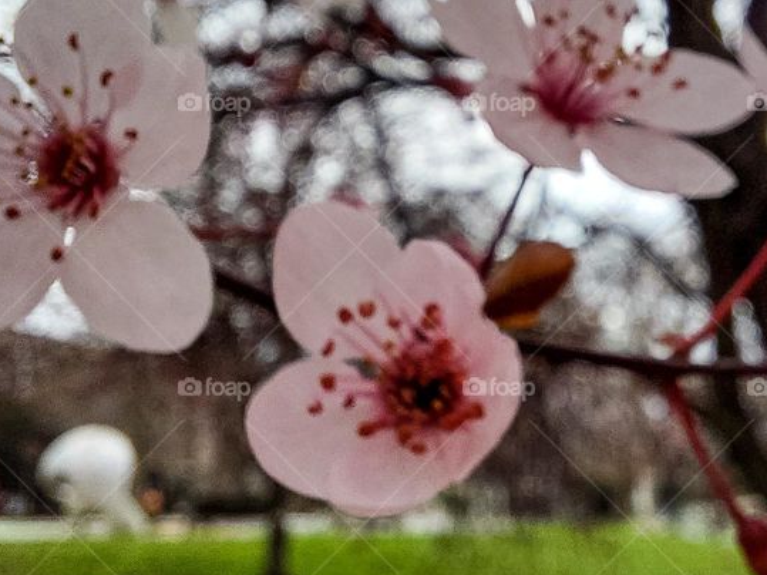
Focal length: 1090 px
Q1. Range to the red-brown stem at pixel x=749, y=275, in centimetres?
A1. 7.2cm

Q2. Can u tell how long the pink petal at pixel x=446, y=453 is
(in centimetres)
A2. 1.3cm

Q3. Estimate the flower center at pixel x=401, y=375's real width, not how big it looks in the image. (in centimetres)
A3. 1.0cm

